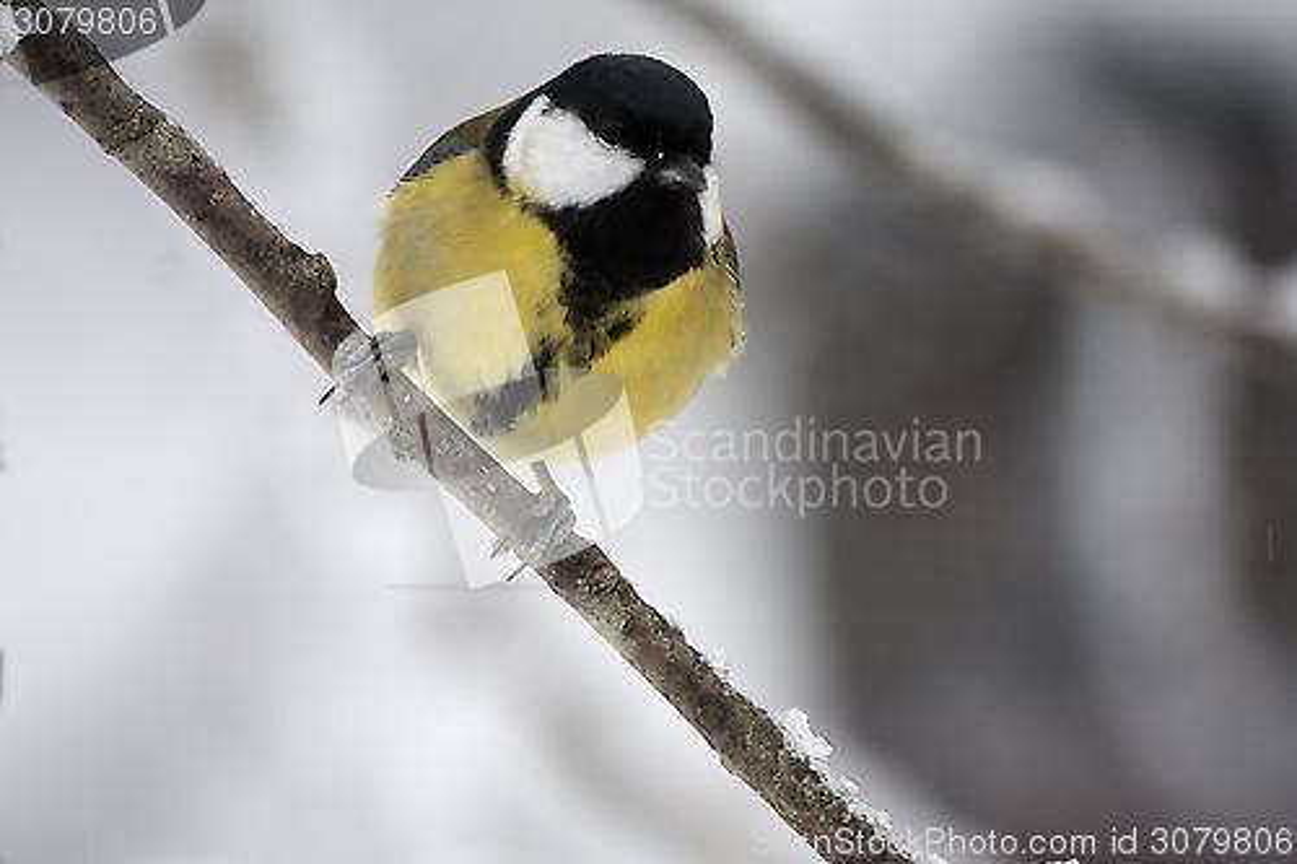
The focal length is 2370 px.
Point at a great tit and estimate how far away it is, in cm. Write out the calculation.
Position in the image: (566, 258)
Edges: (463, 424), (675, 71)
Size in the image = sqrt((675 - 463)**2 + (424 - 71)**2) = 412 px
Real size ~ 7.0 cm
Depth = focal length * real size / size in the image = 2370 * 7.0 / 412 = 40.3 cm
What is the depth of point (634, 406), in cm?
40.9
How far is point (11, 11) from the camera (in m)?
0.321
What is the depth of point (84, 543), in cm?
45.0
